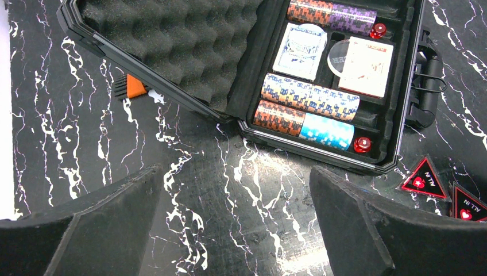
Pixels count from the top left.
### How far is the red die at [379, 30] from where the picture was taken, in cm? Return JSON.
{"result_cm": 39.2}

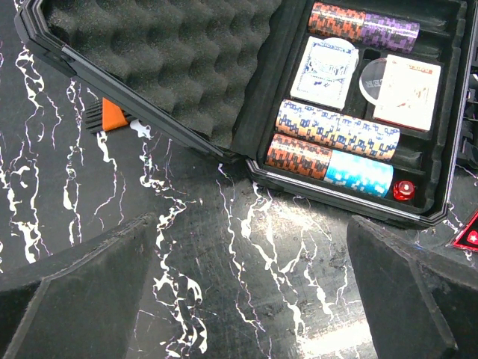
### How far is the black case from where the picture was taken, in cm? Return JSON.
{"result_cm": 37.3}

